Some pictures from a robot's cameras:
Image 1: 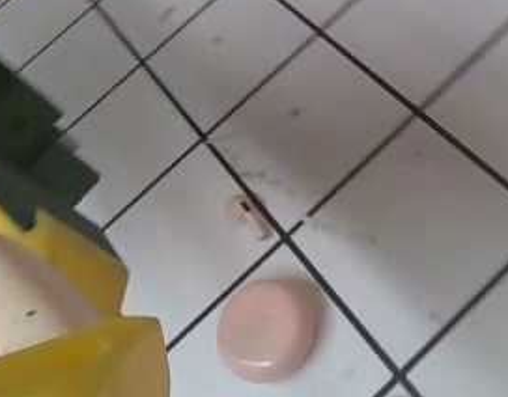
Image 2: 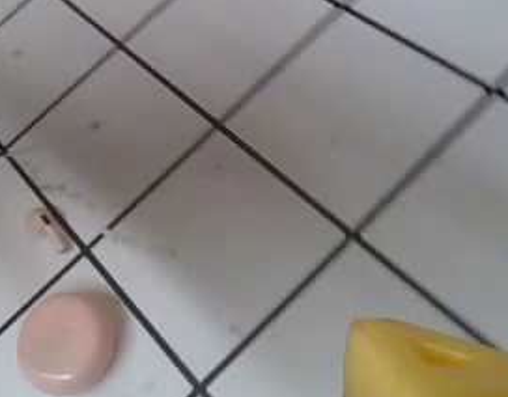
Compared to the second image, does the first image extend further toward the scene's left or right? Left
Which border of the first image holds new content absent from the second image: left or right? Left
